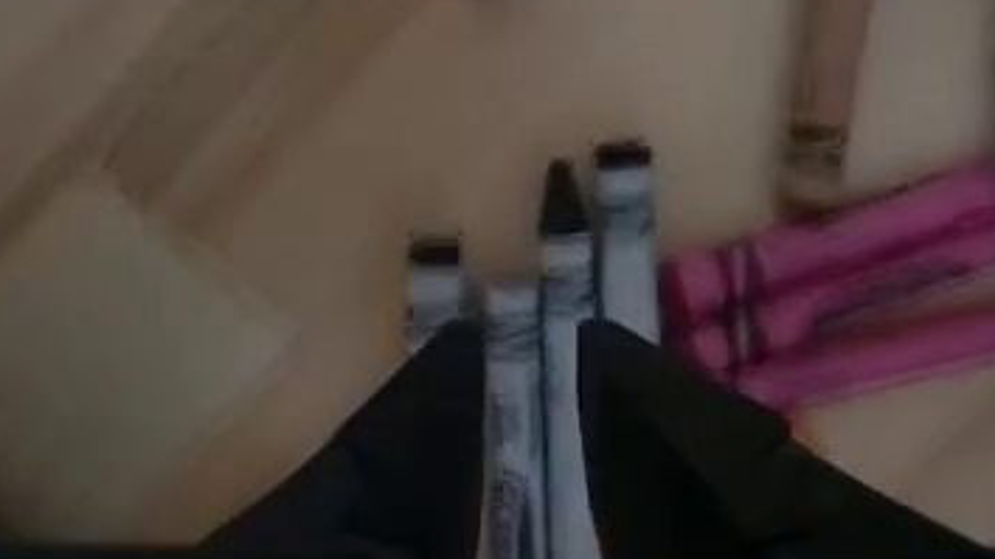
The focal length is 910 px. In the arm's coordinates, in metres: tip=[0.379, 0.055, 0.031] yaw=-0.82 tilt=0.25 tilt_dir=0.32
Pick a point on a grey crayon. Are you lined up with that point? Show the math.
Grey crayon: at (532, 433)
Going straight down, the gripper lands at: (511, 312)
Error right in the image ~ 0.004 m
Error up in the image ~ -0.020 m
Image right, in the arm's axes = (cos(yaw), sin(yaw)) = (cos(-0.82), sin(-0.82)) = (0.682, -0.731)
Image up, in the arm's axes = (-sin(yaw), cos(yaw)) = (0.731, 0.682)
Move = error right * image right + error up * image up = 0.004 * (0.682, -0.731) + (-0.020) * (0.731, 0.682) = (-0.012, -0.017) m
Goal = tip + move = (0.379, 0.055) + (-0.012, -0.017) = (0.367, 0.038) m
Length of the move = sqrt((-0.012)**2 + (-0.017)**2) = 0.021 m
Lined up (within 0.02 m)? 0.021 >= 0.02, so no
